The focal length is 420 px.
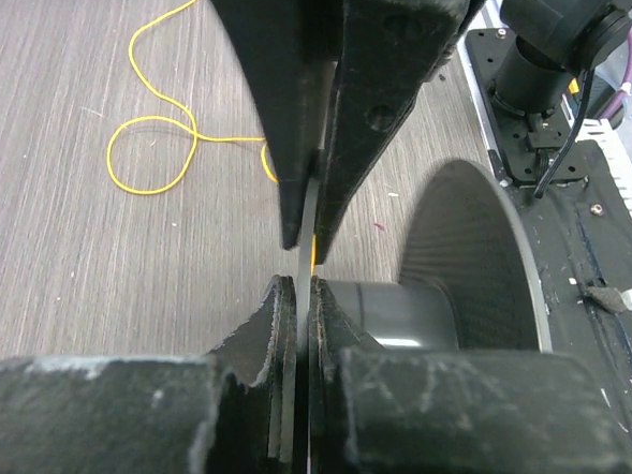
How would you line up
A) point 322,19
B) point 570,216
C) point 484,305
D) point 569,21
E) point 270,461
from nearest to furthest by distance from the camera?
point 270,461, point 322,19, point 484,305, point 569,21, point 570,216

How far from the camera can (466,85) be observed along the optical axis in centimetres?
44.0

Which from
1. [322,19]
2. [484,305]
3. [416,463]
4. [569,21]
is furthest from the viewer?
[569,21]

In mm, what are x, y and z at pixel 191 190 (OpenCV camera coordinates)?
(-113, -42, 380)

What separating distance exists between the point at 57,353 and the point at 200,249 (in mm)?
132

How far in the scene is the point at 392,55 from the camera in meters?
0.092

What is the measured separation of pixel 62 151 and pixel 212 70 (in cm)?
17.2

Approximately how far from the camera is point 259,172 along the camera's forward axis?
389 mm

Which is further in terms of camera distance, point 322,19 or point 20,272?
point 20,272

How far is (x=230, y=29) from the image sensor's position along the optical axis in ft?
0.322

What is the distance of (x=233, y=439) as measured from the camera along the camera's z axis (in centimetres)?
4.3

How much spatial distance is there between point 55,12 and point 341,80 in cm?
54.9

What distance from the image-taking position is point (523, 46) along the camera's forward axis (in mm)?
363

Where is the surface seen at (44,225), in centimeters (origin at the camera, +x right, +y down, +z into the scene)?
(-23.9, -1.0, 36.3)

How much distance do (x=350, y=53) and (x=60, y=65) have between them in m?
0.479

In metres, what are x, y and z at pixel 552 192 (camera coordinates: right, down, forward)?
(0.212, -0.040, 0.378)

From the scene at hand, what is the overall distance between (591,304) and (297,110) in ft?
1.056

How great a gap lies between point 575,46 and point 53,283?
447 mm

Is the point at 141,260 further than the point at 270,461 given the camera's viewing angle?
Yes

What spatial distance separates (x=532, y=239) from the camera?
360 millimetres

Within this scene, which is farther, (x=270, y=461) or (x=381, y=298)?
(x=381, y=298)

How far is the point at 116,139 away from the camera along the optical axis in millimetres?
405

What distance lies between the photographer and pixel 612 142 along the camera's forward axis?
1.332ft
